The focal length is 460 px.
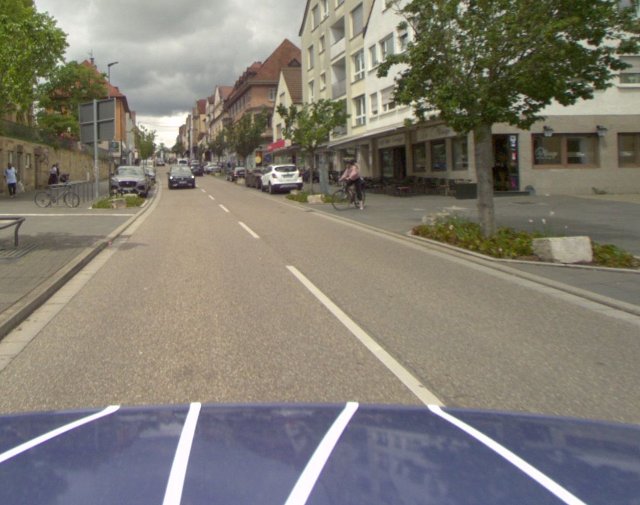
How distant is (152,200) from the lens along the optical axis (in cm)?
2141

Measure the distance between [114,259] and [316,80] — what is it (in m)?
30.1

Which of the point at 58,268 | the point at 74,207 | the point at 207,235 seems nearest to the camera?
the point at 58,268

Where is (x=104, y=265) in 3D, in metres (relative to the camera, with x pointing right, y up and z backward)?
(-3.79, -0.29, -7.67)

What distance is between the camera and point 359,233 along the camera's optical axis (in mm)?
12146

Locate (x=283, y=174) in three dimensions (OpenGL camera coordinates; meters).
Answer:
(-2.05, 4.08, -24.72)

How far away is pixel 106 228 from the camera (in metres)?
11.5

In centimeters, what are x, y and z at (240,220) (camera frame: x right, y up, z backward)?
(-255, 97, -1443)

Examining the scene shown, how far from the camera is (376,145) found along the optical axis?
90.2 feet

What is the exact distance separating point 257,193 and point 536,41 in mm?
20847

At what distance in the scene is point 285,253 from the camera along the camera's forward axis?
9.17 m

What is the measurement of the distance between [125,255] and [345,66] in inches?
1083

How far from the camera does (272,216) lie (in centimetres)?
1545

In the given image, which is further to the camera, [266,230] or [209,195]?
[209,195]

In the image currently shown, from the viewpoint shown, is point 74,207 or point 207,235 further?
point 74,207

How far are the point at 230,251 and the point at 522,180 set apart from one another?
14.7 m

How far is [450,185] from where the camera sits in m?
21.6

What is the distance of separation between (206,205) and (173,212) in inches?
97.4

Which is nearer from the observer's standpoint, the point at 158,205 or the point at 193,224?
the point at 193,224

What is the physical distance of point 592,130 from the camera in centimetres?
2094

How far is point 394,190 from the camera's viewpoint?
26.0 meters

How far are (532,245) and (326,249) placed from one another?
344 centimetres

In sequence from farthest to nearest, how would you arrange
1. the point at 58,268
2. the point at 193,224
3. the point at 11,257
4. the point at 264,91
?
the point at 264,91 → the point at 193,224 → the point at 11,257 → the point at 58,268
